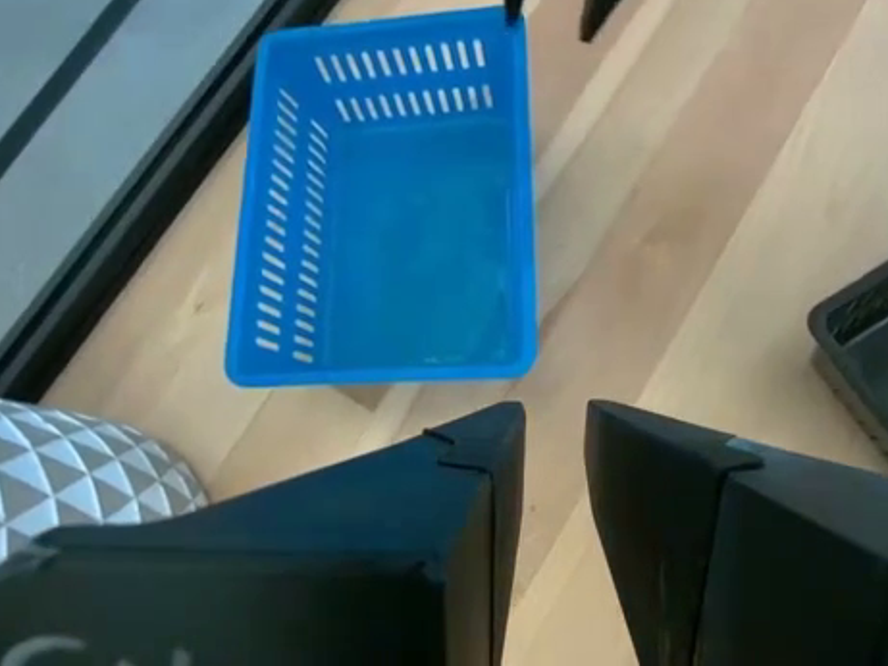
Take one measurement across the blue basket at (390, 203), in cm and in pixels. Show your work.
Real size: about 11.3 cm
Opposite edges: (243, 185), (534, 176)
Size in the image = sqrt((534 - 243)^2 + (185 - 176)^2) = 291 px
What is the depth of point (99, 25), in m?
1.448
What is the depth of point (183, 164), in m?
0.306
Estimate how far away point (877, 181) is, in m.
0.270
